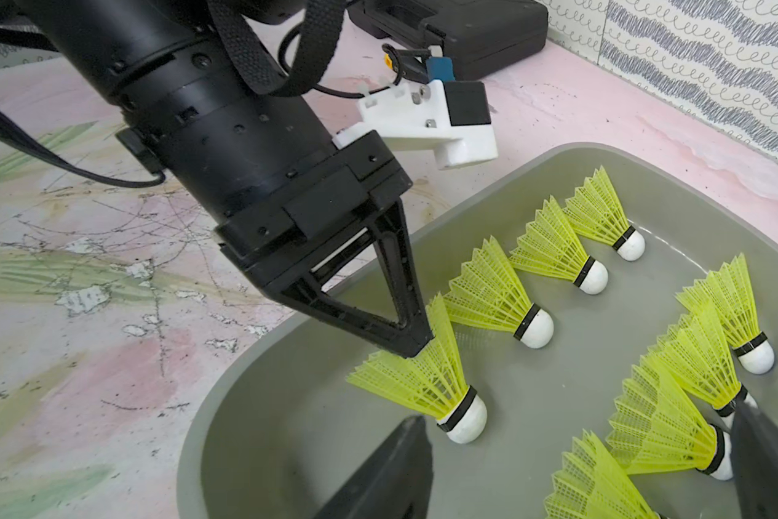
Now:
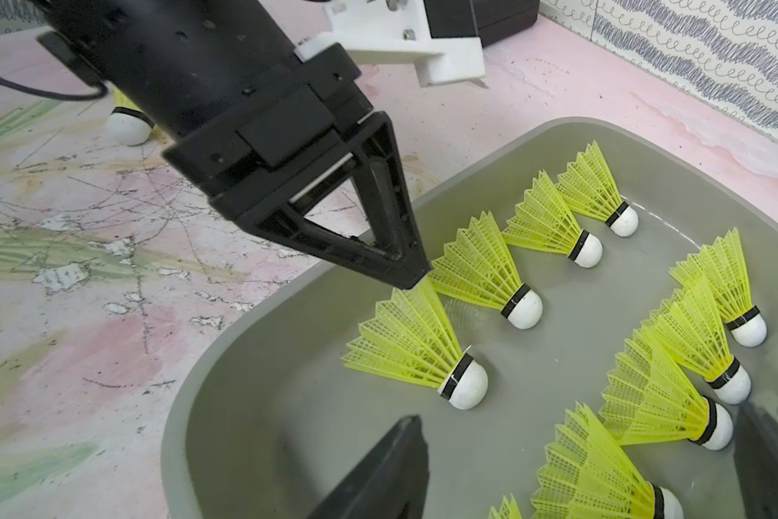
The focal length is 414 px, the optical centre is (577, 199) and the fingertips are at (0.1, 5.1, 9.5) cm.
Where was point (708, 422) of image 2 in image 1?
[716, 451]
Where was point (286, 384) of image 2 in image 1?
[297, 408]
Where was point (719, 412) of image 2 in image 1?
[727, 441]
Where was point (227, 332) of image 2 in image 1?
[243, 356]
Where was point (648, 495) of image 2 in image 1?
out of view
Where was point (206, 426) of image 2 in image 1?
[220, 450]
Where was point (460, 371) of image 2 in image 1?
[464, 407]
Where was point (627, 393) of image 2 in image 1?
[634, 421]
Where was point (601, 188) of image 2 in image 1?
[608, 212]
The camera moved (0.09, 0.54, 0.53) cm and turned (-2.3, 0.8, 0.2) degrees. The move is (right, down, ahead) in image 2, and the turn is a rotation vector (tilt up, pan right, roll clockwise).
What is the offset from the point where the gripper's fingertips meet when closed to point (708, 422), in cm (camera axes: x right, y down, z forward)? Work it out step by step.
Same point in image 1: (716, 451)
Lens distortion: small
Without the rotation = (716, 451) rotated by (2.3, -0.8, -0.2) degrees = (707, 427)
Shift in y = 427 - 422 = 5 px, too small to triangulate
Depth ~ 25.2 cm
Right of the camera ~ 8.0 cm
Down from the camera ~ 12.7 cm
Offset = (right, down, depth) - fingertips = (8.0, 12.7, 25.2) - (0.1, 5.1, 9.5) = (7.9, 7.6, 15.7) cm
Would the fingertips close on that exact spot? no
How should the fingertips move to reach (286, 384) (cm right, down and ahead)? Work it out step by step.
Same point in image 1: (297, 408)
Lens distortion: small
Without the rotation = (297, 408) rotated by (2.3, -0.8, -0.2) degrees = (295, 390)
Shift in x = 295 - 286 = 9 px, too small to triangulate
Depth ~ 24.1 cm
Right of the camera ~ -17.1 cm
Down from the camera ~ 10.1 cm
Offset = (right, down, depth) - fingertips = (-17.1, 10.1, 24.1) - (0.1, 5.1, 9.5) = (-17.2, 5.0, 14.6) cm
Would the fingertips close on that exact spot? no
